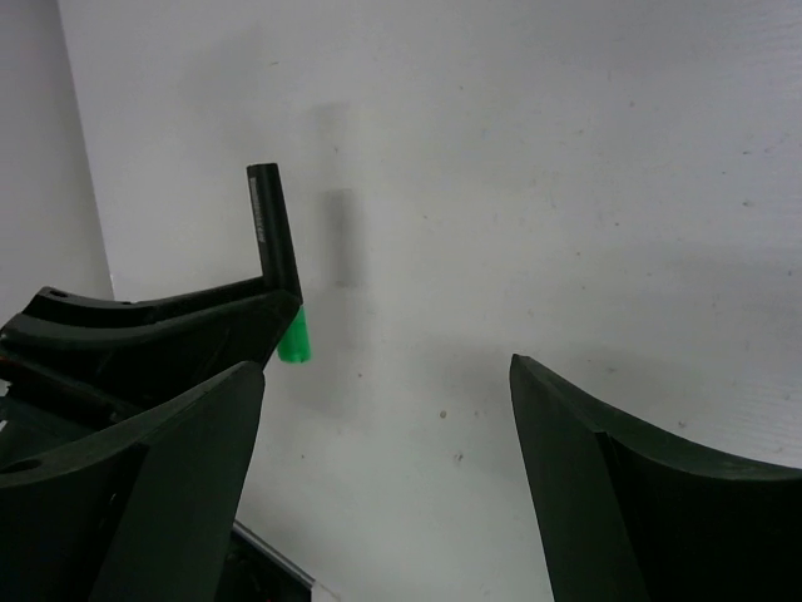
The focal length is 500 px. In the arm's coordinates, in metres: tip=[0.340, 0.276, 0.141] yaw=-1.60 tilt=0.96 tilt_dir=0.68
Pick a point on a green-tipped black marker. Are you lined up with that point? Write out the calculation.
Green-tipped black marker: at (277, 253)
Going straight down, the gripper lands at: (557, 308)
Offset right in the picture ~ -0.118 m
Offset up in the picture ~ 0.024 m
Picture right, in the arm's axes = (cos(yaw), sin(yaw)) = (cos(-1.60), sin(-1.60)) = (-0.029, -1.000)
Picture up, in the arm's axes = (-sin(yaw), cos(yaw)) = (1.000, -0.029)
Move = offset right * picture right + offset up * picture up = -0.118 * (-0.029, -1.000) + 0.024 * (1.000, -0.029) = (0.027, 0.117) m
New position = tip + move = (0.340, 0.276) + (0.027, 0.117) = (0.367, 0.393) m
Distance to move = sqrt(0.027**2 + 0.117**2) = 0.120 m
Lined up (within 0.02 m)? 0.120 >= 0.02, so no
